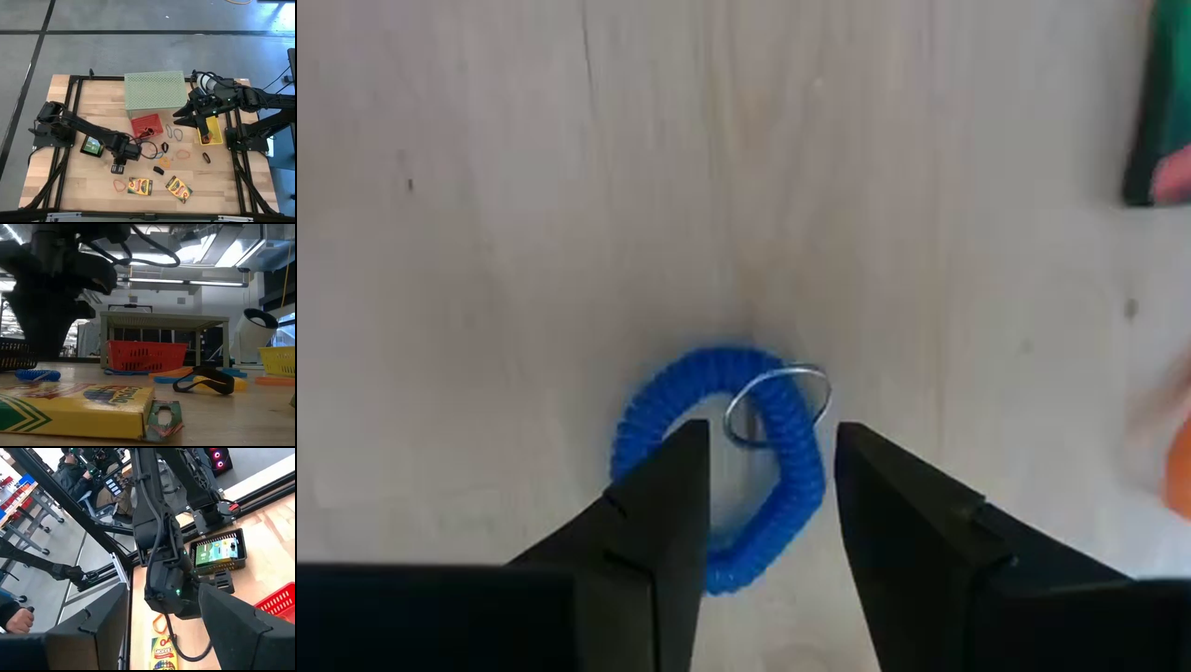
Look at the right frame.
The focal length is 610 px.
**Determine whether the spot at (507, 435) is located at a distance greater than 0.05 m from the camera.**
Yes

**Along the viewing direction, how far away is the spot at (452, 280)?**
The camera's distance to the spot at (452, 280) comes out to 0.120 m.

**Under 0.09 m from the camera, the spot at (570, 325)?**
No

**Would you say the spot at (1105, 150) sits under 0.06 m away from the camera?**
No

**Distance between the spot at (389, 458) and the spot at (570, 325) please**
The distance separating the spot at (389, 458) and the spot at (570, 325) is roughly 0.050 m.

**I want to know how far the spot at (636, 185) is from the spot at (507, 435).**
Straight-line distance, the spot at (636, 185) to the spot at (507, 435): 0.061 m.

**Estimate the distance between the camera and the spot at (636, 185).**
Measured from the camera, the spot at (636, 185) is 0.121 m away.

